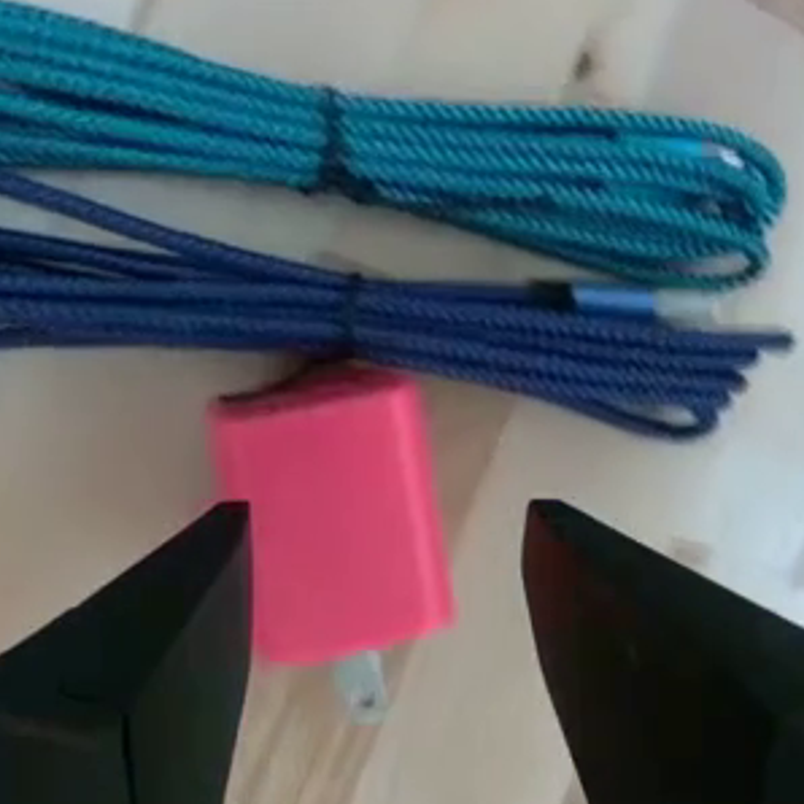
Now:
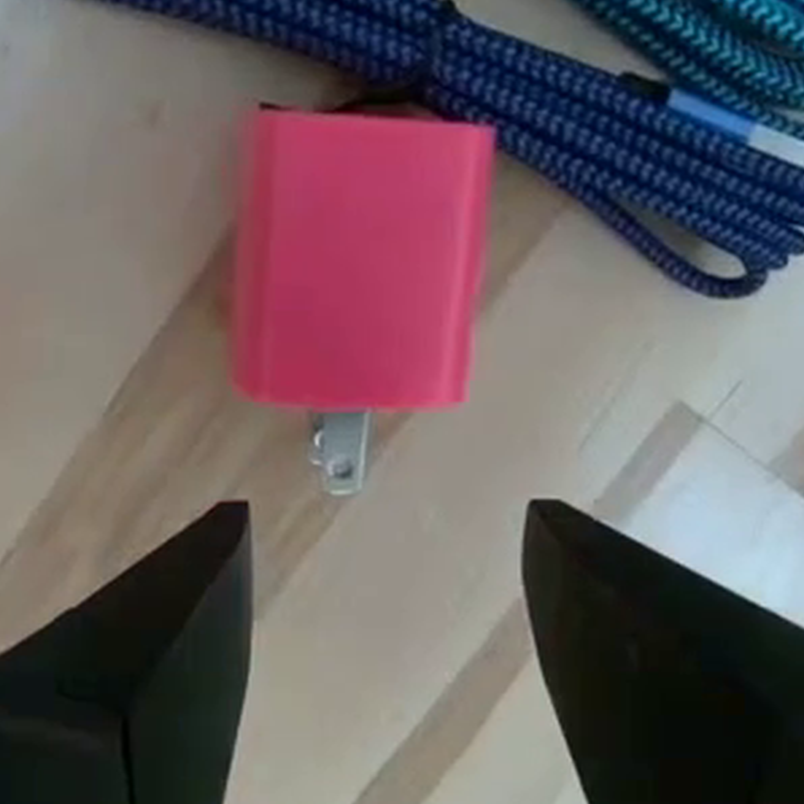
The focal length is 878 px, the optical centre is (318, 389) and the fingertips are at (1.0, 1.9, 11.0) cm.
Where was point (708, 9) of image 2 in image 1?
[587, 216]
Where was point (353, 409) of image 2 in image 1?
[357, 652]
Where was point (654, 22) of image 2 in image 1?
[543, 236]
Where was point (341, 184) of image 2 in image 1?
[293, 463]
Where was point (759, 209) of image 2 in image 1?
[685, 371]
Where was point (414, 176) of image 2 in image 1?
[352, 446]
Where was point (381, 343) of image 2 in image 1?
[367, 591]
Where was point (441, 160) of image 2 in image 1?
[373, 425]
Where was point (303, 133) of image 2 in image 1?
[250, 430]
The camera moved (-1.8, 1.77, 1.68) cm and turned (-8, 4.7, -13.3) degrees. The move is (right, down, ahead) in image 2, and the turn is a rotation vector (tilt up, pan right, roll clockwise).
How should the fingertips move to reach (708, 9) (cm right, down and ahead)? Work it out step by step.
In image 1: (587, 216)
Lens distortion: small
Without the rotation = (587, 216) rotated by (8, -4.7, 13.3) degrees = (565, 151)
Shift in x = 565 - 708 = -143 px
Pixels from centre = 565 - 318 = 247 px
Depth = (focal length * move right - pixels from centre * move ahead) / shift = (878 * (-1.8) - 247 * 1.68) / (-143) = (-1580.4 - 414.96) / (-143) = -1995.36 / (-143) = 14.0 cm
Right of the camera = (x - centre x) * depth / focal length = (708 - 318) * 14.0 / 878 = 6.2 cm
Down from the camera = (y - centre y) * depth / focal length = (9 - 389) * 14.0 / 878 = -6.1 cm
From the fingertips = (right, down, depth) - fingertips = (6.2, -6.1, 14.0) - (1.0, 1.9, 11.0) = (5.2, -8.0, 3.0) cm
Would closing now pinch that exact spot? no
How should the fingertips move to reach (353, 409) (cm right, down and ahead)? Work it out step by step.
In image 1: (357, 652)
Lens distortion: small
Without the rotation = (357, 652) rotated by (8, -4.7, 13.3) degrees = (239, 518)
Shift in x = 239 - 353 = -114 px
Pixels from centre = 239 - 318 = -79 px
Depth = (focal length * move right - pixels from centre * move ahead) / shift = (878 * (-1.8) - (-79) * 1.68) / (-114) = (-1580.4 - (-132.72)) / (-114) = -1447.68 / (-114) = 12.7 cm
Right of the camera = (x - centre x) * depth / focal length = (353 - 318) * 12.7 / 878 = 0.5 cm
Down from the camera = (y - centre y) * depth / focal length = (409 - 389) * 12.7 / 878 = 0.3 cm
From the fingertips = (right, down, depth) - fingertips = (0.5, 0.3, 12.7) - (1.0, 1.9, 11.0) = (-0.5, -1.6, 1.7) cm
Would closing now pinch that exact spot? no
